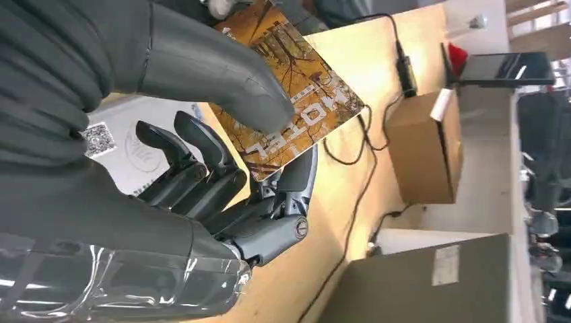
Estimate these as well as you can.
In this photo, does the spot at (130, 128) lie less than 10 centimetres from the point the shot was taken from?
No
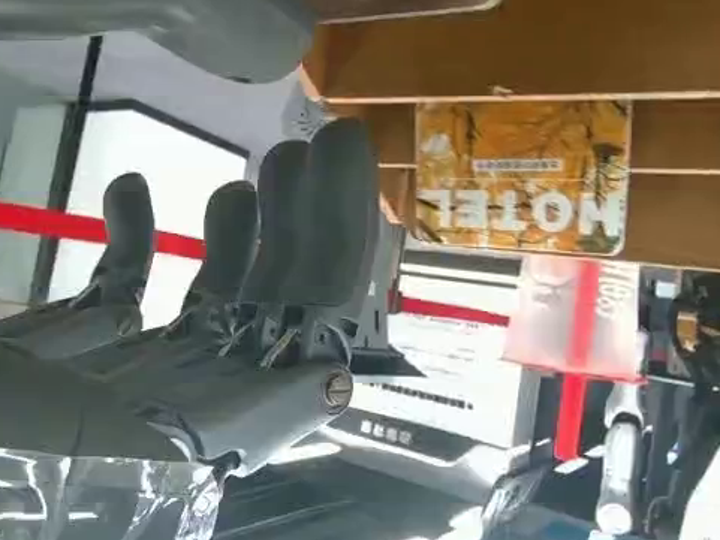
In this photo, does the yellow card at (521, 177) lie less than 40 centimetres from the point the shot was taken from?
Yes
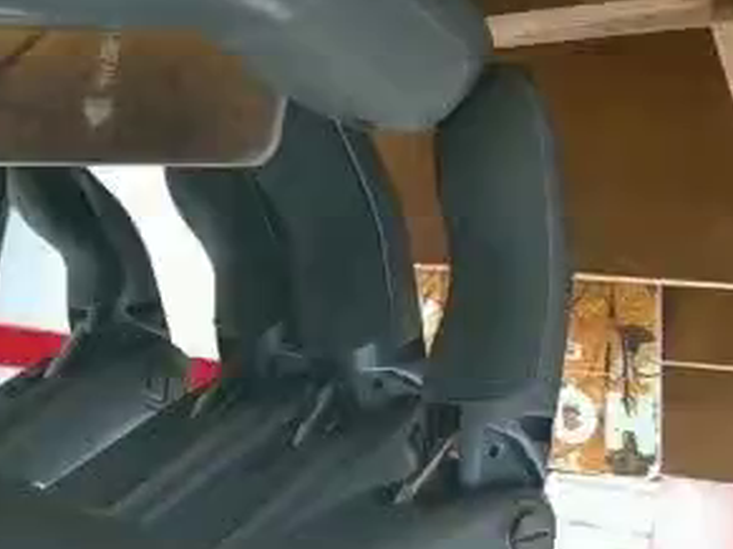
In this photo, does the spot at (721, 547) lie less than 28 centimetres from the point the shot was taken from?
No
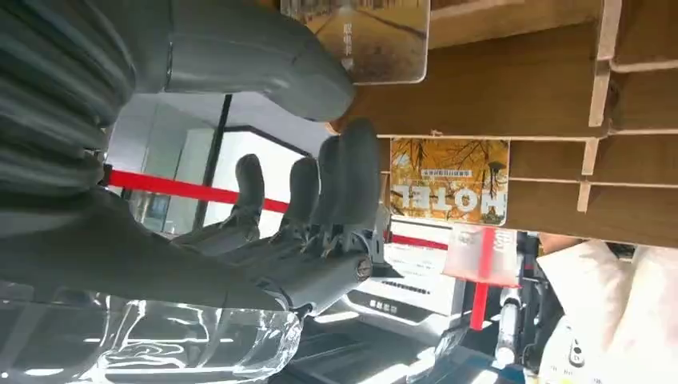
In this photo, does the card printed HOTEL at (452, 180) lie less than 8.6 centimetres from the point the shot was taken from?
No
